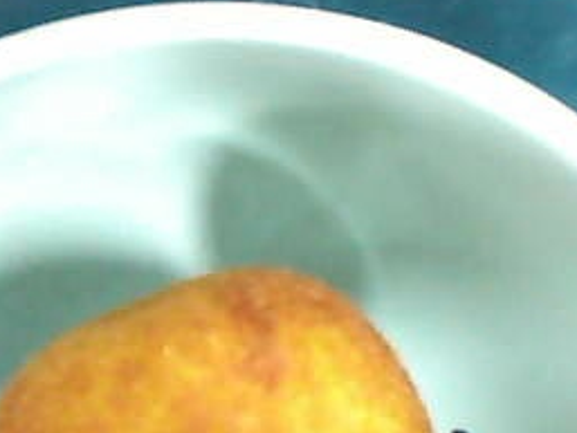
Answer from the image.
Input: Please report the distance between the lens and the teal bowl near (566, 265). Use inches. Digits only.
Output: 5.8
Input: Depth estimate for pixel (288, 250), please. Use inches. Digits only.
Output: 6.3
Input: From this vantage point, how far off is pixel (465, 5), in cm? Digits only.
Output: 16.3
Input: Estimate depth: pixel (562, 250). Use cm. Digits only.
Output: 14.7
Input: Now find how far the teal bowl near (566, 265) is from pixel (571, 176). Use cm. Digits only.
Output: 1.9
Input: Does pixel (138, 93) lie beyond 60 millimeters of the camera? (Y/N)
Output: Y
